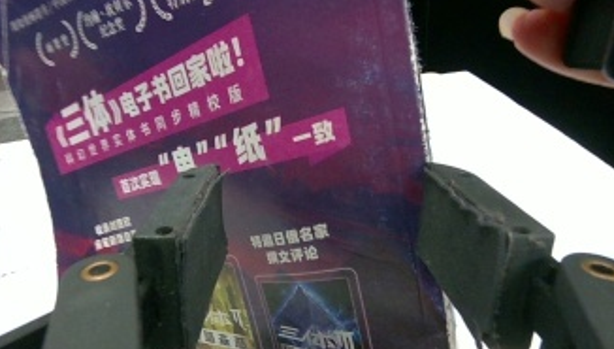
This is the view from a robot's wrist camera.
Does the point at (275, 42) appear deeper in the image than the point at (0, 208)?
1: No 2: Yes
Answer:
1
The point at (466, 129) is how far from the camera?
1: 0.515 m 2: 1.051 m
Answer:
1
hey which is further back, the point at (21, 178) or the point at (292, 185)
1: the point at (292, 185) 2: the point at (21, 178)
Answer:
2
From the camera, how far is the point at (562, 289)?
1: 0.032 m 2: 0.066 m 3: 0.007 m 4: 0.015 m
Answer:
2
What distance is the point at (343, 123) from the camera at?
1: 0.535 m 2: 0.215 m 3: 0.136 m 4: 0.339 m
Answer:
3
